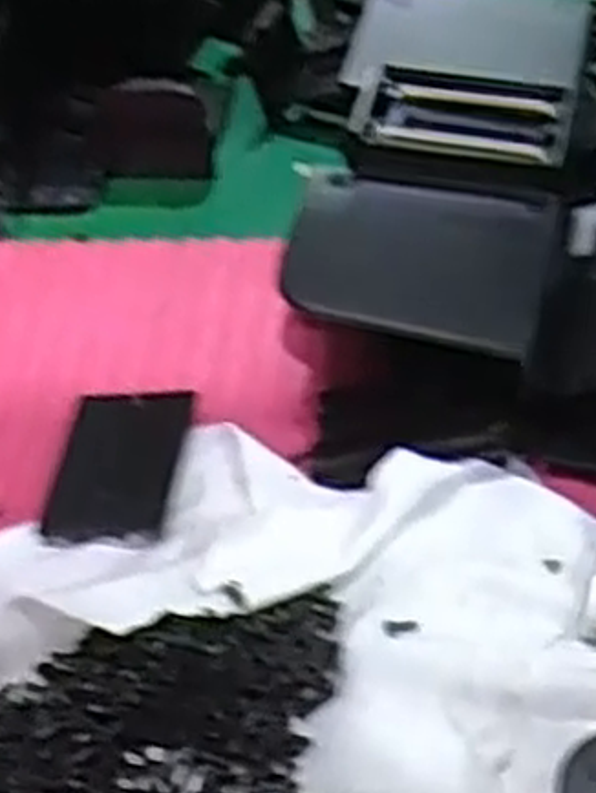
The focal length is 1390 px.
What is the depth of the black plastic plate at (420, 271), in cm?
37.9
